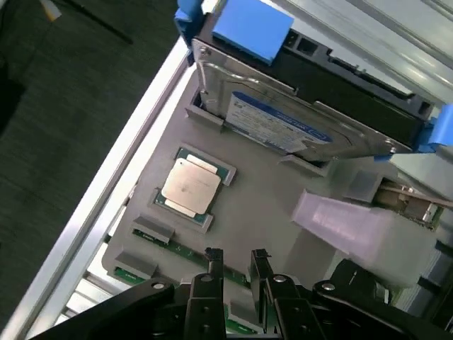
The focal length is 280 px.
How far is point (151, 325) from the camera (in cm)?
9.4
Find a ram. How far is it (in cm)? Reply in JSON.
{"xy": [168, 244], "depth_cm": 23.9}
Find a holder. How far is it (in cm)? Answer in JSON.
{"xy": [230, 174], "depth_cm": 24.6}
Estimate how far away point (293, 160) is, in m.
0.221
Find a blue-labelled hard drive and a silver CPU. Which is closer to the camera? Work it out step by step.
Blue-labelled hard drive: at (283, 124), depth ≈ 15.8 cm
Silver CPU: at (190, 185), depth ≈ 24.2 cm
Depths: 15.8 < 24.2
Answer: blue-labelled hard drive
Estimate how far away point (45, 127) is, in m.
1.091
